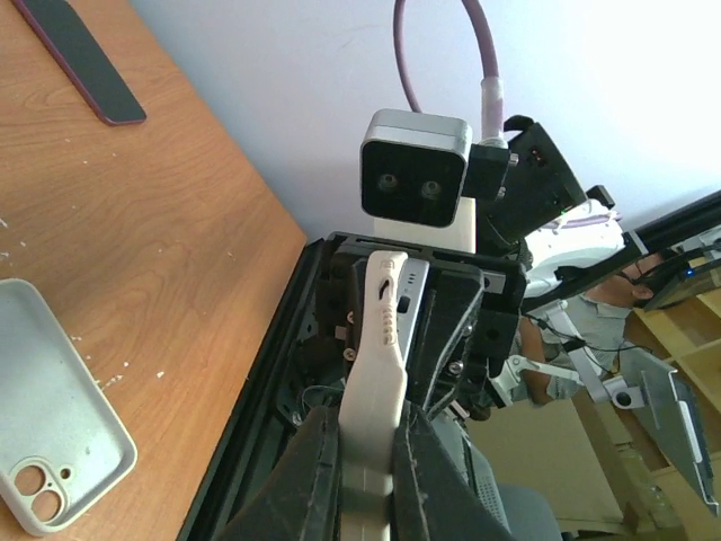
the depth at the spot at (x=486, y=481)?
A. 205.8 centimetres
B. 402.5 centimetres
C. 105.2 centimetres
C
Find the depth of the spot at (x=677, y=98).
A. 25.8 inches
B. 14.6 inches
A
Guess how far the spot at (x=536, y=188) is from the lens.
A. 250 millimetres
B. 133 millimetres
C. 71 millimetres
A
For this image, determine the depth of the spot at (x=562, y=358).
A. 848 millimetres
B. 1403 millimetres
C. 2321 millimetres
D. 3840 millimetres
A
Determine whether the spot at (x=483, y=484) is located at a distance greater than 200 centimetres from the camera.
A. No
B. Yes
A
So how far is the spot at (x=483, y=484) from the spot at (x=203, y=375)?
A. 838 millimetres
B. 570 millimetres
A
